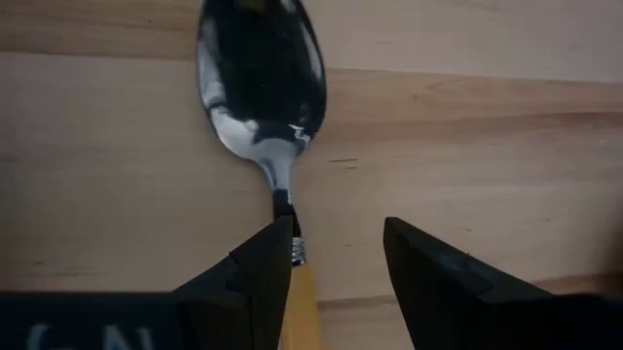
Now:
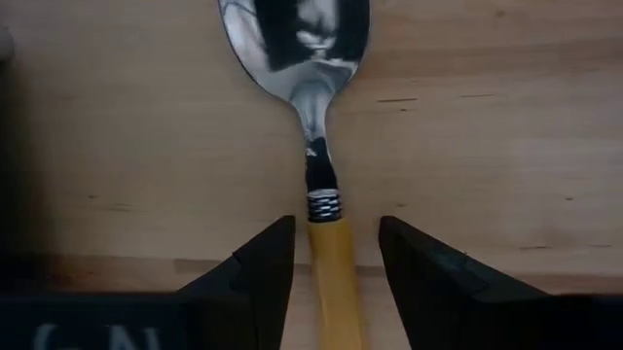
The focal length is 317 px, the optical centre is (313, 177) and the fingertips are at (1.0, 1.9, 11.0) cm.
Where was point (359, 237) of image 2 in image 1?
[318, 276]
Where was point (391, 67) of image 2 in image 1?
[339, 135]
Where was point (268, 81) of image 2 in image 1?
[236, 148]
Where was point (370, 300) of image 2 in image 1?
[330, 331]
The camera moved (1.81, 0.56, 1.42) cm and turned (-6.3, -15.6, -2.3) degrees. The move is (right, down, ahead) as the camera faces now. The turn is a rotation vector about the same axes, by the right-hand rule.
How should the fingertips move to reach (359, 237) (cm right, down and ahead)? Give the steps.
Match in image 1: (318, 276)
Lens distortion: small
Corrected for the turn = (318, 276) rotated by (6.3, 15.6, 2.3) degrees = (402, 244)
Shift in x = 402 - 359 = 43 px
Pixels from centre = 402 - 313 = 89 px
Depth = (focal length * move right - pixels from centre * move ahead) / shift = (317 * 1.81 - 89 * 1.42) / 43 = (573.77 - 126.38) / 43 = 447.39 / 43 = 10.4 cm
Right of the camera = (x - centre x) * depth / focal length = (359 - 313) * 10.4 / 317 = 1.5 cm
Down from the camera = (y - centre y) * depth / focal length = (237 - 177) * 10.4 / 317 = 2.0 cm
Offset = (right, down, depth) - fingertips = (1.5, 2.0, 10.4) - (1.0, 1.9, 11.0) = (0.5, 0.1, -0.6) cm
Would closing now pinch that exact spot? yes
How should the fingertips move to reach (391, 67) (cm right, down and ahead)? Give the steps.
Match in image 1: (339, 135)
Lens distortion: small
Corrected for the turn = (339, 135) rotated by (6.3, 15.6, 2.3) degrees = (434, 98)
Shift in x = 434 - 391 = 43 px
Pixels from centre = 434 - 313 = 121 px
Depth = (focal length * move right - pixels from centre * move ahead) / shift = (317 * 1.81 - 121 * 1.42) / 43 = (573.77 - 171.82) / 43 = 401.95 / 43 = 9.3 cm
Right of the camera = (x - centre x) * depth / focal length = (391 - 313) * 9.3 / 317 = 2.3 cm
Down from the camera = (y - centre y) * depth / focal length = (67 - 177) * 9.3 / 317 = -3.2 cm
Offset = (right, down, depth) - fingertips = (2.3, -3.2, 9.3) - (1.0, 1.9, 11.0) = (1.3, -5.1, -1.7) cm
Would closing now pinch that exact spot? no
